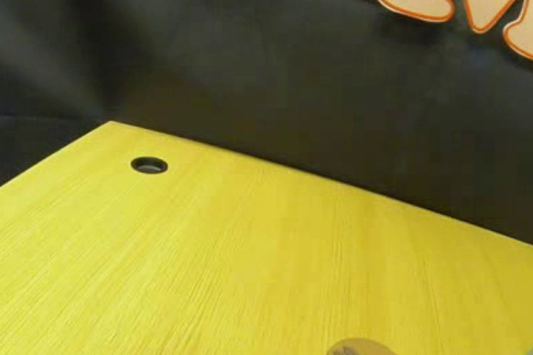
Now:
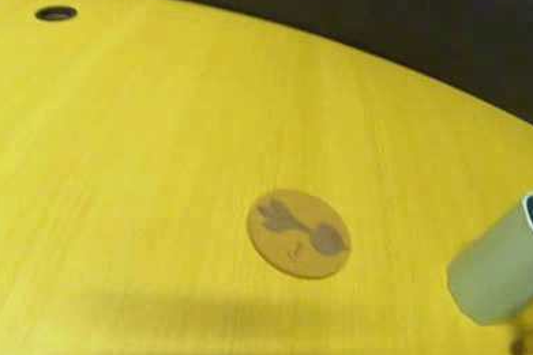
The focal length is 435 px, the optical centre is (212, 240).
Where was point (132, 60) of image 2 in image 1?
[222, 216]
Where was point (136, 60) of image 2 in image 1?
[226, 216]
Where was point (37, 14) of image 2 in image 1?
[132, 163]
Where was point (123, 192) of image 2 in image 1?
[224, 335]
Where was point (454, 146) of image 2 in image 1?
[495, 286]
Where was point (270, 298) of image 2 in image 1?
out of view
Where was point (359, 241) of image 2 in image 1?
out of view
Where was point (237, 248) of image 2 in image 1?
out of view
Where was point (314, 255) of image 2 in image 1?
out of view
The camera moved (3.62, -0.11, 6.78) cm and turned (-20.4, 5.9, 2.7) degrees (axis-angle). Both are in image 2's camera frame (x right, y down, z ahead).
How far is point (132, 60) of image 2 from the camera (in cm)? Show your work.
Same point in image 1: (222, 216)
Lens distortion: too large to triangulate
Depth ≈ 41.1 cm
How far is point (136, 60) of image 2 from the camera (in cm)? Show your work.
Same point in image 1: (226, 216)
Lens distortion: too large to triangulate
Depth ≈ 41.2 cm
